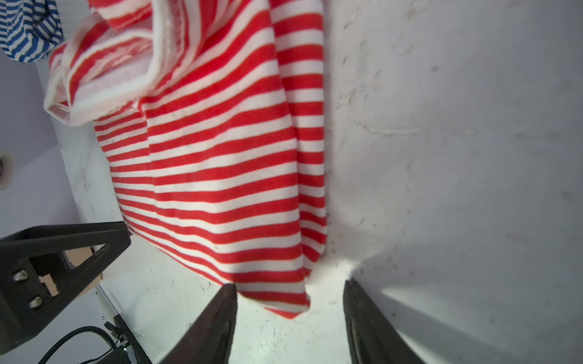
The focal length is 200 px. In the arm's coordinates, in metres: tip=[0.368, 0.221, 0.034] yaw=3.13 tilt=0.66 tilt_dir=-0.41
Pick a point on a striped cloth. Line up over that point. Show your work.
Striped cloth: at (193, 80)
Where the gripper would land: (289, 294)
Gap right in the picture ≈ -0.044 m
Gap up in the picture ≈ 0.089 m
Picture right, in the arm's axes = (cos(yaw), sin(yaw)) = (cos(3.13), sin(3.13)) = (-1.000, 0.012)
Picture up, in the arm's axes = (-sin(yaw), cos(yaw)) = (-0.012, -1.000)
Move = gap right * picture right + gap up * picture up = -0.044 * (-1.000, 0.012) + 0.089 * (-0.012, -1.000) = (0.043, -0.090) m
New position = tip + move = (0.368, 0.221) + (0.043, -0.090) = (0.411, 0.131) m
Length of the move = sqrt(0.043^2 + (-0.090)^2) = 0.100 m
Already lined up (within 0.02 m)? 0.100 >= 0.02, so no
